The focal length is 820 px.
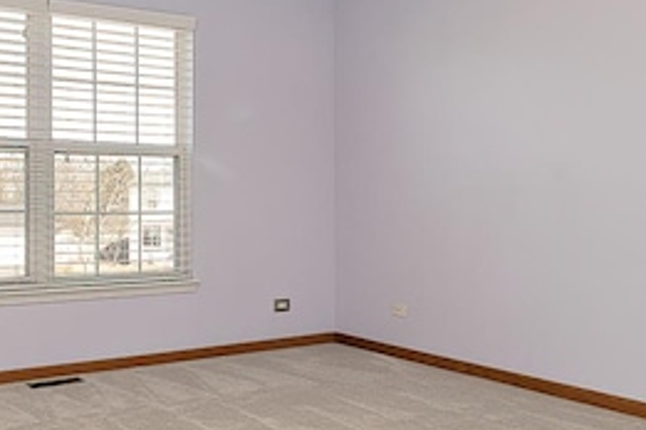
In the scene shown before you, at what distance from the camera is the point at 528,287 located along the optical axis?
16.1 ft

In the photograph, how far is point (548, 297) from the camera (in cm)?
478

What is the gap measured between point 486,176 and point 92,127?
2.52 metres

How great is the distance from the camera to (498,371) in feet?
16.6

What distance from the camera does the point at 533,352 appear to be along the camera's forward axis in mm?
4867

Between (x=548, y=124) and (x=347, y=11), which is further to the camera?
(x=347, y=11)

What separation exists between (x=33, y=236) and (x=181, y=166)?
113 cm

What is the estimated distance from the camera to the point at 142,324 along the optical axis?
5412 mm

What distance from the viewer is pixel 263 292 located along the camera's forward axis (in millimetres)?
5999

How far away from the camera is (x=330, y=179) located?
6335mm

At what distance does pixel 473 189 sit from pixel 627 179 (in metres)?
1.07

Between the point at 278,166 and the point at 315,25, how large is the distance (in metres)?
1.15

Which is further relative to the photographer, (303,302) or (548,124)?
(303,302)

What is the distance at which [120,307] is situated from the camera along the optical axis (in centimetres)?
531

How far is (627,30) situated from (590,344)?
168 cm

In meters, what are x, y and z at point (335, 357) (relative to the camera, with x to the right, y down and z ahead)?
(0.07, 0.97, 5.75)

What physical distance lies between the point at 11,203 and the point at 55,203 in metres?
0.28

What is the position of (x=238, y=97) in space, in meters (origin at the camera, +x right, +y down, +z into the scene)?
(-0.62, -0.86, 5.82)

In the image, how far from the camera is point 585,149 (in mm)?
4563

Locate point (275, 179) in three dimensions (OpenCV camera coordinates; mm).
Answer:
(-362, -276, 6032)

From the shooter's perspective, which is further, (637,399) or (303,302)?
(303,302)
